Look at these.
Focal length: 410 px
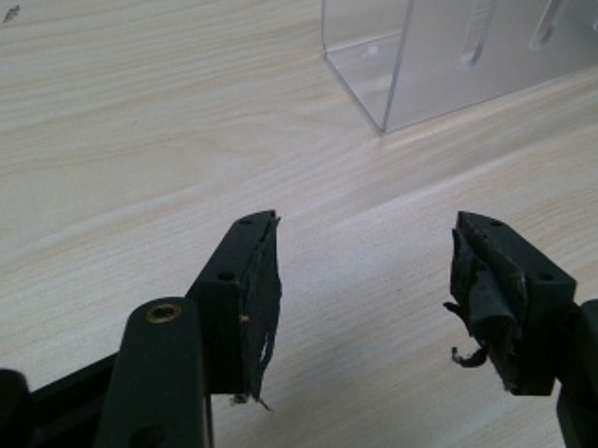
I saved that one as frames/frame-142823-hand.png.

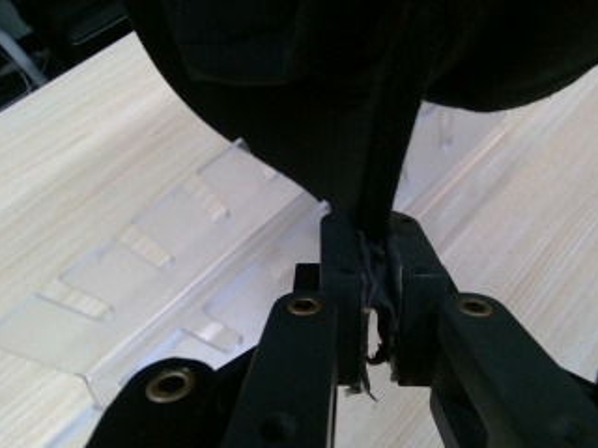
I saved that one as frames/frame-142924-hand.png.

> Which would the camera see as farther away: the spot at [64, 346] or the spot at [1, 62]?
The spot at [1, 62]
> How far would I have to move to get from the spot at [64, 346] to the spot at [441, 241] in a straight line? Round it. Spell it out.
Eight inches
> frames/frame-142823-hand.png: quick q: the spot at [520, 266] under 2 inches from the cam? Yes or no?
No
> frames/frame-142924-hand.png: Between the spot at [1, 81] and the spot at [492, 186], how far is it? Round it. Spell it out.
Seventy-one inches
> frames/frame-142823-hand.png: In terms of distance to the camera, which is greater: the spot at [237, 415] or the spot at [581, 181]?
The spot at [581, 181]
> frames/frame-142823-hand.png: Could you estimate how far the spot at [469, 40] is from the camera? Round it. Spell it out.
Six inches
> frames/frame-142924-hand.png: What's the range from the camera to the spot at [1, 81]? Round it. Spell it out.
Sixty inches
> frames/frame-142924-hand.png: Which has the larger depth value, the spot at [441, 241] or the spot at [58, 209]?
The spot at [58, 209]
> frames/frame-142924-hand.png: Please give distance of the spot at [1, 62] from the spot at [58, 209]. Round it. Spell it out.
Sixty-two inches
